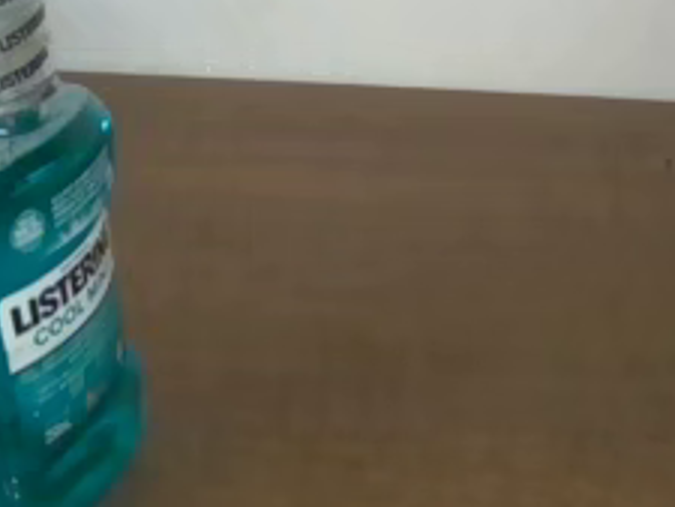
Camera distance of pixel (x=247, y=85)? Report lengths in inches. 24.7 inches
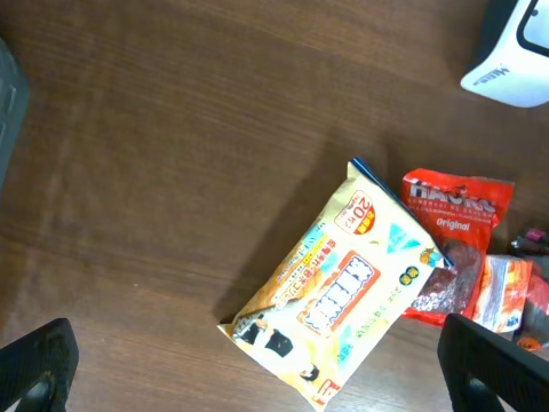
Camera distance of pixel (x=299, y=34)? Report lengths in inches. 14.8 inches
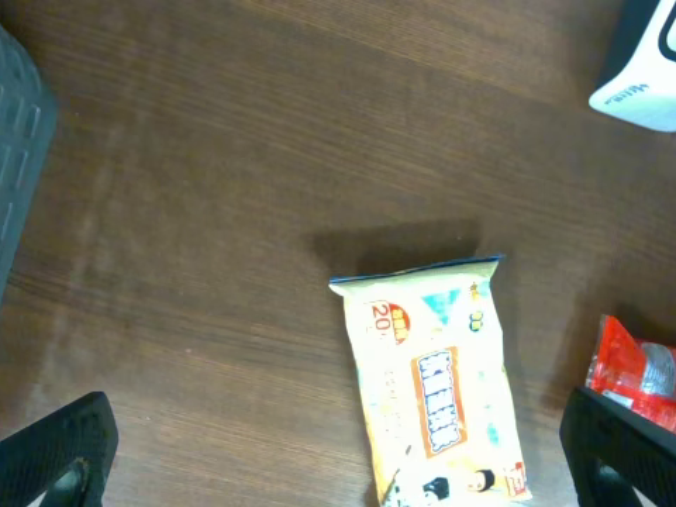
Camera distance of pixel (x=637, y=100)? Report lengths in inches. 14.1 inches
